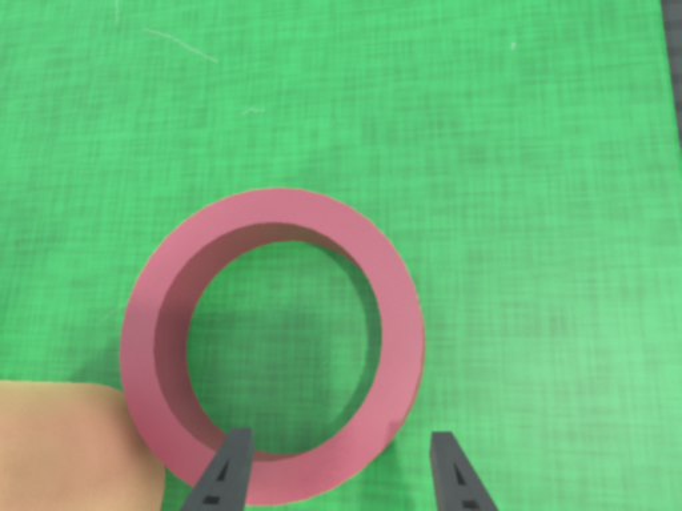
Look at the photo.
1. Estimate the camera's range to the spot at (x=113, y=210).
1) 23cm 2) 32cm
1
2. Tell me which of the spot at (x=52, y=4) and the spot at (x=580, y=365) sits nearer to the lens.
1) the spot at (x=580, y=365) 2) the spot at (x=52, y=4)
1
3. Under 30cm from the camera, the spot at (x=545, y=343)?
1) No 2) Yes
2
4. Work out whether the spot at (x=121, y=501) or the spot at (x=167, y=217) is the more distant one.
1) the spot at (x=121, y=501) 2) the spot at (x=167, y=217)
2
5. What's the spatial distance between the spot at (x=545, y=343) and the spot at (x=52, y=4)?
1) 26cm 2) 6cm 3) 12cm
1
